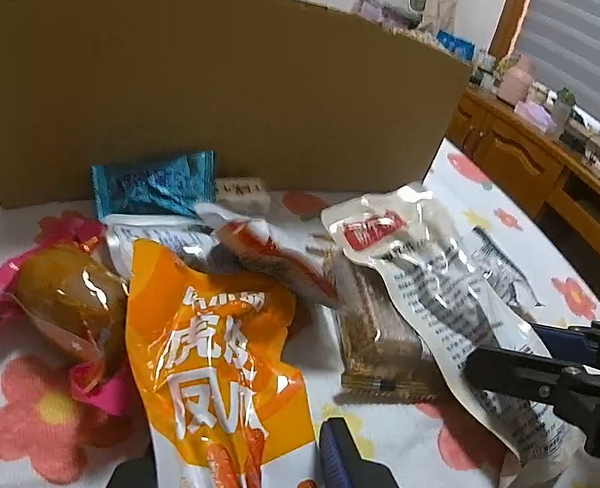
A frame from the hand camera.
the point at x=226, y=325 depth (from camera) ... 12.5 cm.
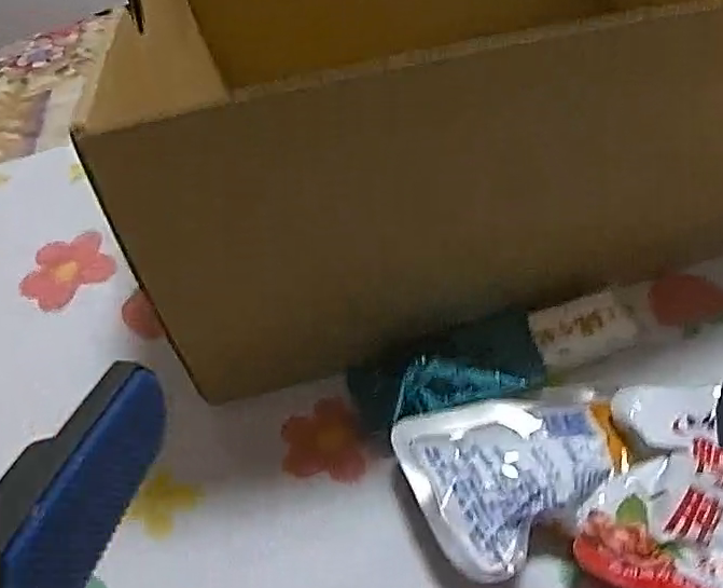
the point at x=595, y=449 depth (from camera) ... 20.1 cm.
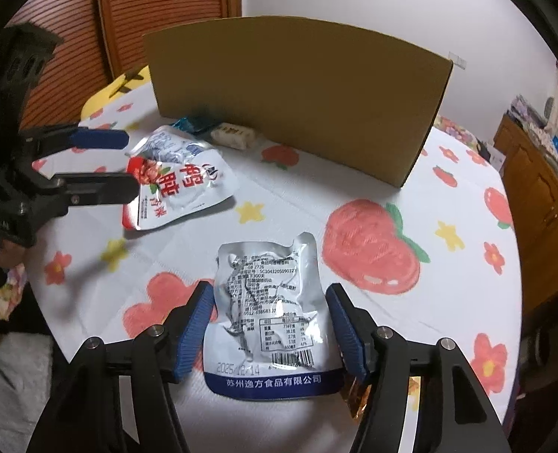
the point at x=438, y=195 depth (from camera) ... 18.7 cm.
